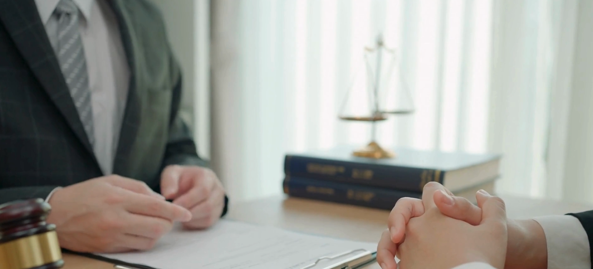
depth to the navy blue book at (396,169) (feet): 3.6
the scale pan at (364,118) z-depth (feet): 3.9
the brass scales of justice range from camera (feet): 4.0
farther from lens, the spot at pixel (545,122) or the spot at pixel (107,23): spot at pixel (545,122)
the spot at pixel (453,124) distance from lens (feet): 5.6
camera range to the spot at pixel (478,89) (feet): 5.4
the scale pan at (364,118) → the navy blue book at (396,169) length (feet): 0.4
